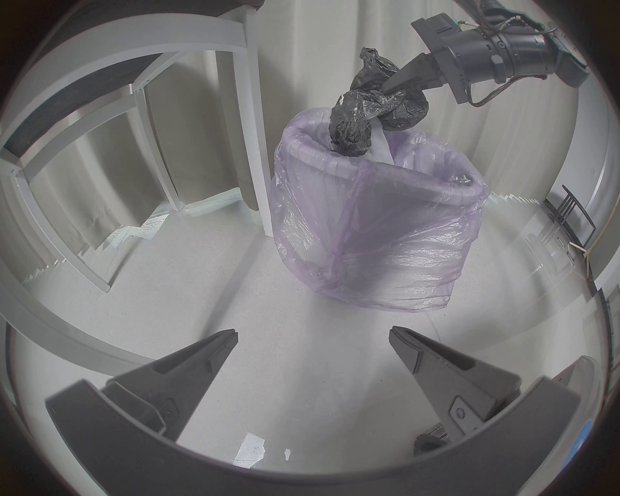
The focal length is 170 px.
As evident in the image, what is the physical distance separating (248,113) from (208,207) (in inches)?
14.92

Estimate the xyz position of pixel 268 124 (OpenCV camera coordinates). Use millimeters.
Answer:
(-90, -271, 307)

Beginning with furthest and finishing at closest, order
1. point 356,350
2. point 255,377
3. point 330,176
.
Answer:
point 356,350
point 255,377
point 330,176

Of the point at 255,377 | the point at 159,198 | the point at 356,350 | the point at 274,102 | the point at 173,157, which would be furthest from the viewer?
the point at 159,198

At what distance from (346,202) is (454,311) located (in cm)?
36.0

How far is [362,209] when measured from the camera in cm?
10.7

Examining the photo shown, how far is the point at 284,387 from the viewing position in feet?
0.649

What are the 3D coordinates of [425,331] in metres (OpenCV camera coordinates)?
(0.212, 0.150, 0.250)

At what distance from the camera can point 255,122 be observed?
0.202 meters

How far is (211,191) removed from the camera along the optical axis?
0.450 m

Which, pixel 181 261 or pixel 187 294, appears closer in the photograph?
pixel 187 294

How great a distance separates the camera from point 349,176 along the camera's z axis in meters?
0.101

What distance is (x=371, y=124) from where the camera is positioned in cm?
15.9

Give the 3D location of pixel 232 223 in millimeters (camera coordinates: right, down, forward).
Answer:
(-208, -69, 425)

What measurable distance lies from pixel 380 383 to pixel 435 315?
17.5cm

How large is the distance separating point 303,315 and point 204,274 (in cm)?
22.6

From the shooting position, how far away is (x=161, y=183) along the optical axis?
0.380 metres

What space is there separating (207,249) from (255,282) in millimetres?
162

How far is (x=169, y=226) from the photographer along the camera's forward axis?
42.3 cm

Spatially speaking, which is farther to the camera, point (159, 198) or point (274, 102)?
point (159, 198)

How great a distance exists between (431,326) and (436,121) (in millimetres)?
497

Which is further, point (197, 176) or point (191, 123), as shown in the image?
point (197, 176)

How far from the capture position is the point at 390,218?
4.17 inches
